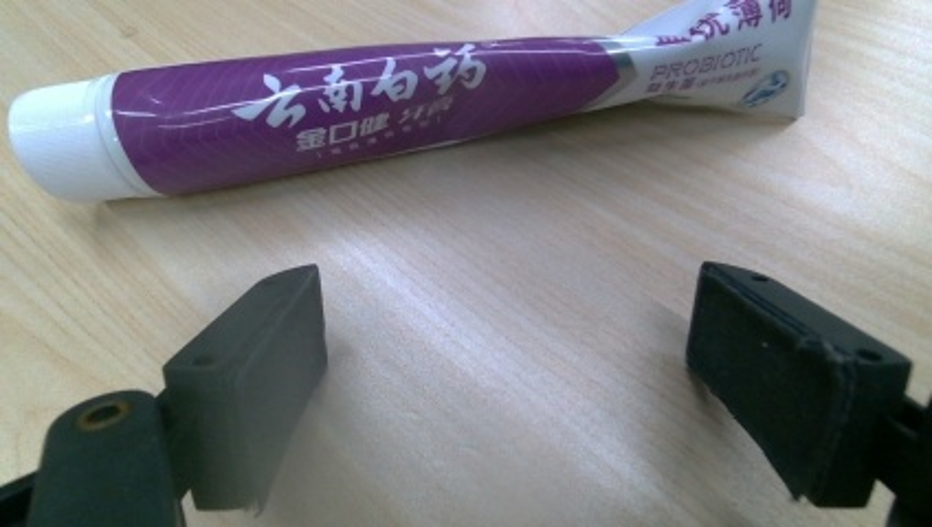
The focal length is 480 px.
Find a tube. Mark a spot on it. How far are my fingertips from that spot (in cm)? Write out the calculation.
Where the fingertips would meet: pixel (503, 291), depth ≈ 11.2 cm
Tube: pixel (185, 128), depth ≈ 10.4 cm
Ahead = object depth − fingertip depth = 10.4 − 11.2 = -0.8 cm
Right of the fingertips ≈ -7.0 cm
Down from the fingertips ≈ -3.6 cm
Distance = √(ahead² + right² + down²) = √((-0.8)² + (-7.0)² + (-3.6)²) = 7.9 cm
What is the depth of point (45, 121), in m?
0.10
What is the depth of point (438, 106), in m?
0.11
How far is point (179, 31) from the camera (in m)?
0.16
